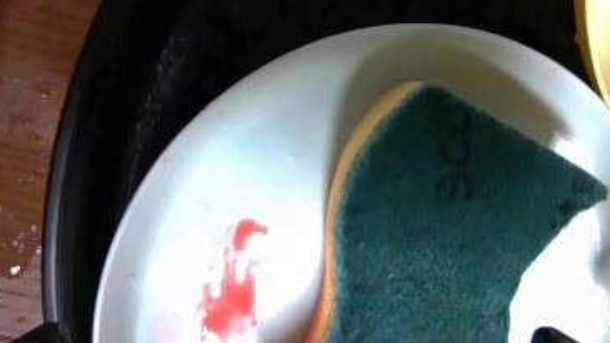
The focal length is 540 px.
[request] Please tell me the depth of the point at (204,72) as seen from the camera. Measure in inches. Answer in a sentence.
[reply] Relative to the camera, the point at (204,72) sits at a depth of 6.3 inches.
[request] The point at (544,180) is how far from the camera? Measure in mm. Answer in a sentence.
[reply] Measured from the camera, the point at (544,180) is 153 millimeters away.
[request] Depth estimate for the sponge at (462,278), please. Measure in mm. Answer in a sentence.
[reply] The sponge at (462,278) sits 153 millimeters from the camera.
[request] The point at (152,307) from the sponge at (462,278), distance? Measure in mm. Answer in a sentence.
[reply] The segment joining the point at (152,307) and the sponge at (462,278) has a length of 92 millimeters.
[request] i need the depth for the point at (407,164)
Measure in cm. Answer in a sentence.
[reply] The distance between the lens and the point at (407,164) is 14.7 centimeters.
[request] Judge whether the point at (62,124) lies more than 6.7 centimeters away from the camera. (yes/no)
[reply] Yes
